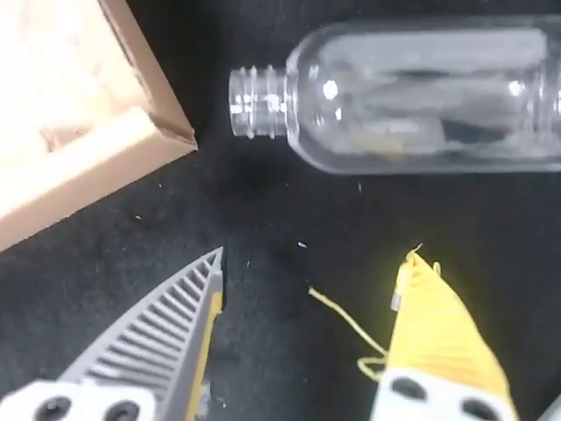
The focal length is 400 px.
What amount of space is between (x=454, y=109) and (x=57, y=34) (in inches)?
5.56

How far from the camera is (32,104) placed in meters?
0.151

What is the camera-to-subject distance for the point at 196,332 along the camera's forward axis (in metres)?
0.097

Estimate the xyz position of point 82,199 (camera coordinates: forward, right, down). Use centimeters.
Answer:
(13.3, -6.2, -0.2)

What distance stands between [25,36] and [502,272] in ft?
0.648

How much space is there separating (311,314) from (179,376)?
74 mm

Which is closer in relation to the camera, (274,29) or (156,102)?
(156,102)

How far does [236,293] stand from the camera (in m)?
0.150

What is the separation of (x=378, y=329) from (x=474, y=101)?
0.085m

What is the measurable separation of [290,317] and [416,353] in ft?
0.220

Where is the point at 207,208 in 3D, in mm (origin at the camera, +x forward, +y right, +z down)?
(150, -24, 1)

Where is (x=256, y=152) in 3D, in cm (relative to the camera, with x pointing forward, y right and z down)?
(14.9, -0.5, -2.0)

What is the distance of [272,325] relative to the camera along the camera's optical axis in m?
0.150

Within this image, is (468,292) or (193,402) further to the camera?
(468,292)

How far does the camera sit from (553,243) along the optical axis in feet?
0.469

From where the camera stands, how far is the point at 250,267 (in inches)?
5.89

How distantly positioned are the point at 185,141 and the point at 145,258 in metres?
0.053

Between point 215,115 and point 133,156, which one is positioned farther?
point 215,115

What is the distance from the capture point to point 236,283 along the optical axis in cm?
15.0

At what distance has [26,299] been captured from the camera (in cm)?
15.5

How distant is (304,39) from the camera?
147 millimetres
